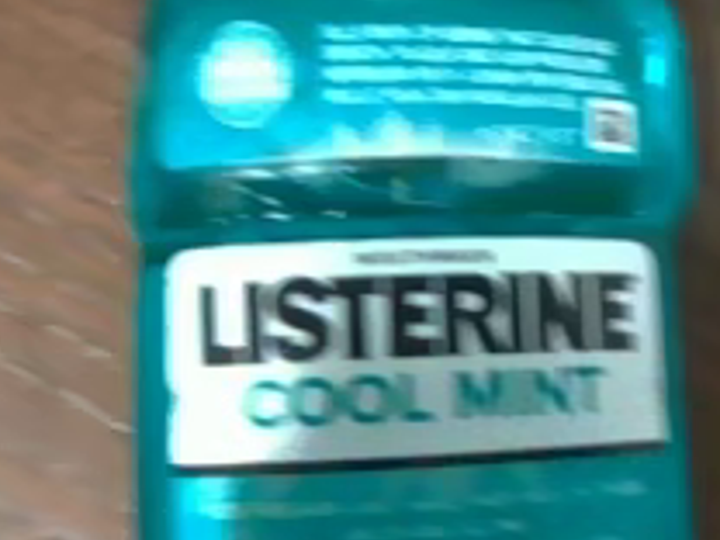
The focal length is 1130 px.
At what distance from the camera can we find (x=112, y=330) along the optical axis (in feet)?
0.517

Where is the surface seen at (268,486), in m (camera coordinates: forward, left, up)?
(0.112, 0.009, -0.022)

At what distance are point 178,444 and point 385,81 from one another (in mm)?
43

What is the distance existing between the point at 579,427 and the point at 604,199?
0.025m

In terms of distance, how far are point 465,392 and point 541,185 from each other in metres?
0.024

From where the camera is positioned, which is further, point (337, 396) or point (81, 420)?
point (81, 420)

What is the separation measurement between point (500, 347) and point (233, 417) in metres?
0.028

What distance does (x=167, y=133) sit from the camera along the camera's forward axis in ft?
0.395

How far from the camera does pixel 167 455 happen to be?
116mm

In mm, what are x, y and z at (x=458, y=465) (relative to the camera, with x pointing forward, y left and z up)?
(113, -10, -20)

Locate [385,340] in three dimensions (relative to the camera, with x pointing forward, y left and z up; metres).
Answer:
(0.115, -0.003, -0.007)

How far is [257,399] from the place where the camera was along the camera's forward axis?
114 millimetres

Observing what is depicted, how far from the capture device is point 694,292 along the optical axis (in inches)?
6.48

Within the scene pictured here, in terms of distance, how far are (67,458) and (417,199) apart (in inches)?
2.67

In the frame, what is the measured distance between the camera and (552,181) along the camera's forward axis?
0.392ft

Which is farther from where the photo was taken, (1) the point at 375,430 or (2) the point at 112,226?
(2) the point at 112,226

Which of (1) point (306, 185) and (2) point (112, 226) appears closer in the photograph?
(1) point (306, 185)

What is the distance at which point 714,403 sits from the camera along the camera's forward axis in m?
0.163

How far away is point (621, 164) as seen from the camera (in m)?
0.122

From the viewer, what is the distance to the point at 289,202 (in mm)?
117

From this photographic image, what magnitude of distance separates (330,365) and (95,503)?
0.185ft
